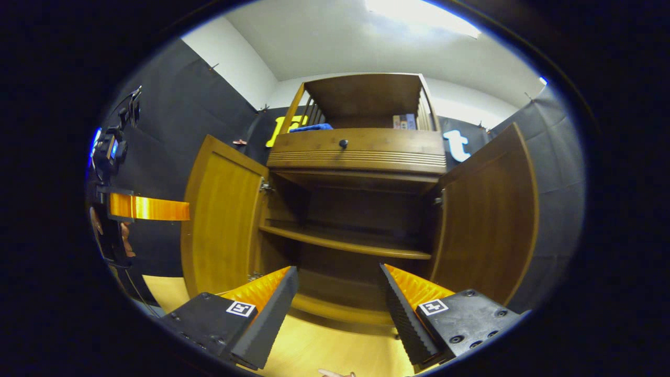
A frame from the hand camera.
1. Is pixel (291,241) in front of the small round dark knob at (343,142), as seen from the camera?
no
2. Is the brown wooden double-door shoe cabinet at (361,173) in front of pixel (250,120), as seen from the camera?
yes
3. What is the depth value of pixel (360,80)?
62.7 cm
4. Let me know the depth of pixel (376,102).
76.4 cm
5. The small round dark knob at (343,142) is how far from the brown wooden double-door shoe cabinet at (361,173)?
11.4 cm
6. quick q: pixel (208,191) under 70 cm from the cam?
yes
